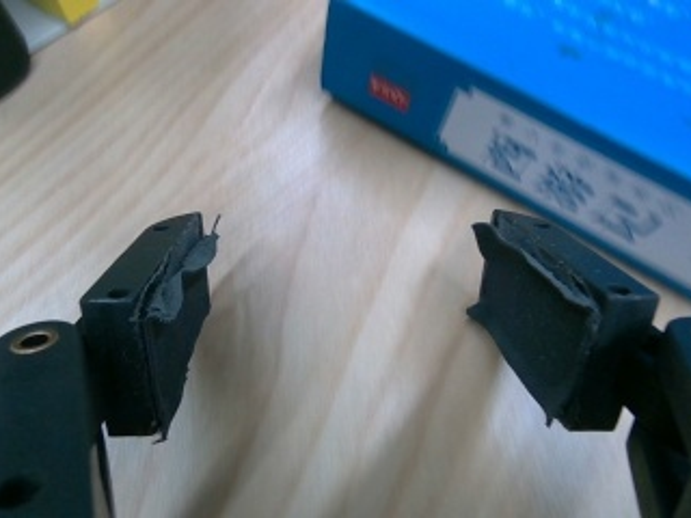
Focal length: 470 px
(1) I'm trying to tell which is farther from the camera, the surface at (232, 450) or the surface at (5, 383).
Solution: the surface at (232, 450)
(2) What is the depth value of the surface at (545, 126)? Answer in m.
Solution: around 0.098 metres
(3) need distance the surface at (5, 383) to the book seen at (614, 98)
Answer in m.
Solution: around 0.113 metres
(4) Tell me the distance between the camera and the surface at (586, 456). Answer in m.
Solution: around 0.095 metres
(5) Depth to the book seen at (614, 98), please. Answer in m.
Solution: around 0.095 metres
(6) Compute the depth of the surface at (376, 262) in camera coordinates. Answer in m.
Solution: around 0.110 metres
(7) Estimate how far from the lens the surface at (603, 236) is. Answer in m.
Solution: around 0.106 metres
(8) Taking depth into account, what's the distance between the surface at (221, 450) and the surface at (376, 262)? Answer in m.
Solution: around 0.052 metres
